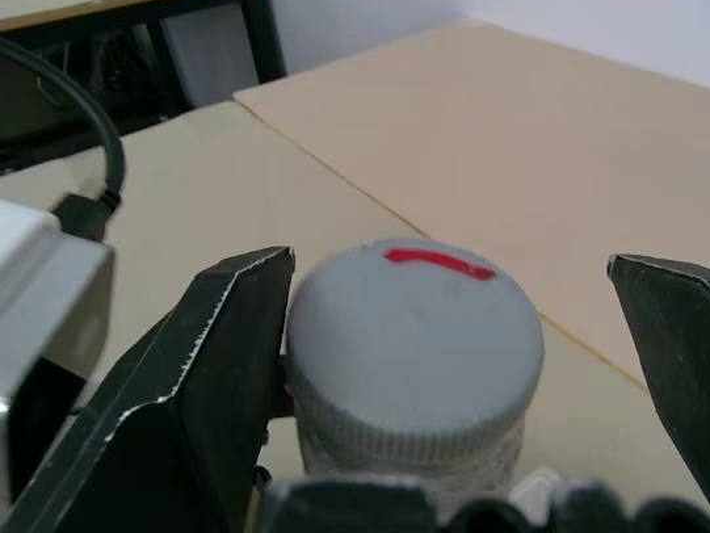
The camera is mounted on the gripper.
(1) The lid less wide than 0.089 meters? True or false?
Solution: True.
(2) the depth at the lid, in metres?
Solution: 0.089 meters.
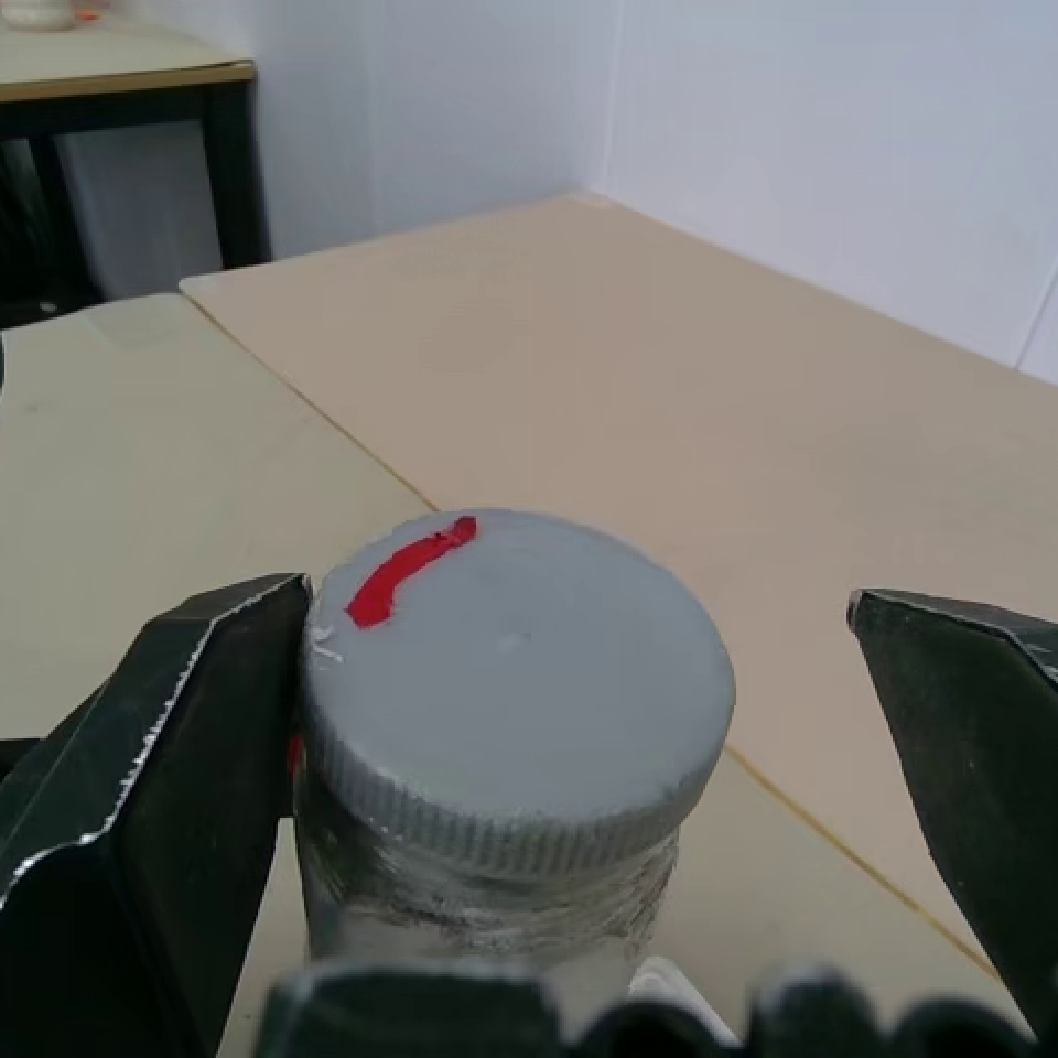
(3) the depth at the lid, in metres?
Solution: 0.080 meters.
